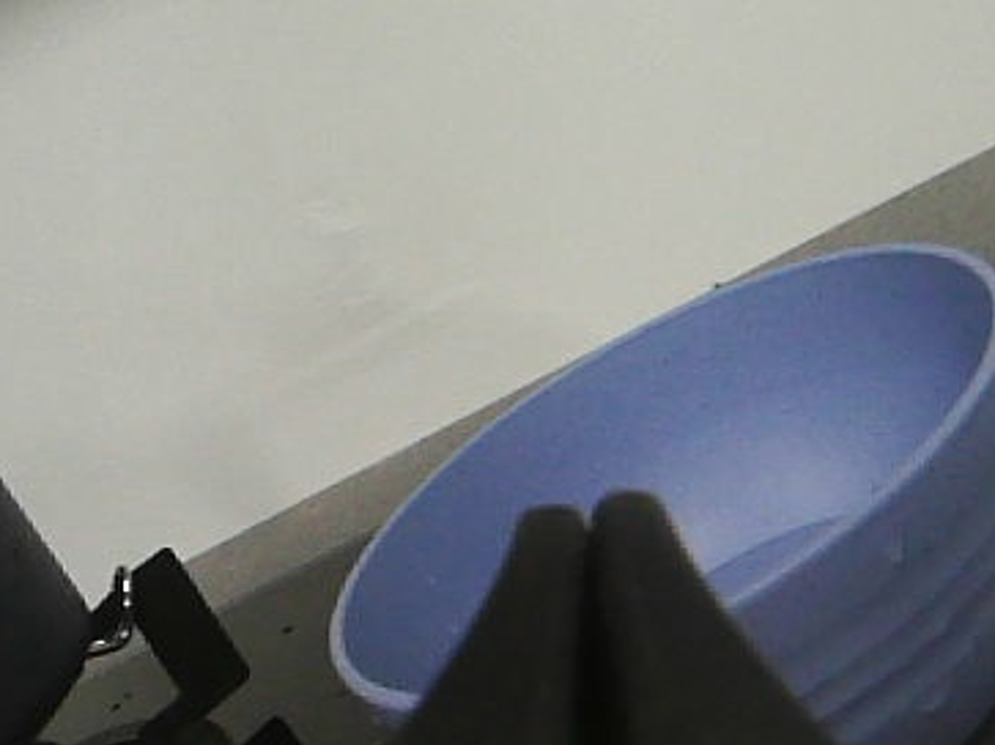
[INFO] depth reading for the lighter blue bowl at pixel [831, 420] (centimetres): 32.9
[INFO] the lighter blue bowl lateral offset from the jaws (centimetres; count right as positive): 6.0
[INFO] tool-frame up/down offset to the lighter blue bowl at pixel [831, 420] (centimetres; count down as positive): 8.7
